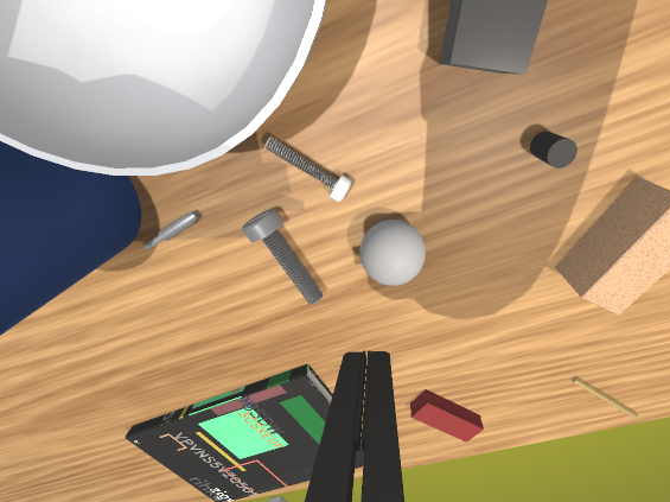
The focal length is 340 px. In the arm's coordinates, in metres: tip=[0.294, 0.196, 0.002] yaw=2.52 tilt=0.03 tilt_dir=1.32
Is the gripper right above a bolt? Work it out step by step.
Bolt: at (310, 167)
Going straight down, the gripper lands at: (373, 243)
Error right in the image: about -0.035 m
Error up in the image: about 0.038 m
Image right, in the arm's axes = (cos(yaw), sin(yaw)) = (cos(2.52), sin(2.52)) = (-0.813, 0.582)
Image up, in the arm's axes = (-sin(yaw), cos(yaw)) = (-0.582, -0.813)
Move = error right * image right + error up * image up = -0.035 * (-0.813, 0.582) + 0.038 * (-0.582, -0.813) = (0.006, -0.051) m
Target = tip + move = (0.294, 0.196) + (0.006, -0.051) = (0.300, 0.145) m
Distance to move = sqrt(0.006^2 + (-0.051)^2) = 0.051 m
Lined up (within 0.02 m)? 0.051 >= 0.02, so no
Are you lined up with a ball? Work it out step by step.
Ball: at (393, 252)
Going straight down, the gripper lands at: (373, 243)
Error right in the image: about 0.011 m
Error up in the image: about -0.003 m
Image right, in the arm's axes = (cos(yaw), sin(yaw)) = (cos(2.52), sin(2.52)) = (-0.813, 0.582)
Image up, in the arm's axes = (-sin(yaw), cos(yaw)) = (-0.582, -0.813)
Move = error right * image right + error up * image up = 0.011 * (-0.813, 0.582) + (-0.003) * (-0.582, -0.813) = (-0.007, 0.009) m
Target = tip + move = (0.294, 0.196) + (-0.007, 0.009) = (0.287, 0.205) m
Distance to move = sqrt((-0.007)^2 + 0.009^2) = 0.011 m
Lined up (within 0.02 m)? 0.011 < 0.02, so yes
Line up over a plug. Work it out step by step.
Plug: at (173, 229)
Going straight down, the gripper lands at: (373, 243)
Error right in the image: about -0.126 m
Error up in the image: about 0.003 m
Image right, in the arm's axes = (cos(yaw), sin(yaw)) = (cos(2.52), sin(2.52)) = (-0.813, 0.582)
Image up, in the arm's axes = (-sin(yaw), cos(yaw)) = (-0.582, -0.813)
Move = error right * image right + error up * image up = -0.126 * (-0.813, 0.582) + 0.003 * (-0.582, -0.813) = (0.101, -0.076) m
Target = tip + move = (0.294, 0.196) + (0.101, -0.076) = (0.395, 0.120) m
Distance to move = sqrt(0.101^2 + (-0.076)^2) = 0.126 m
Already lined up (within 0.02 m)? 0.126 >= 0.02, so no
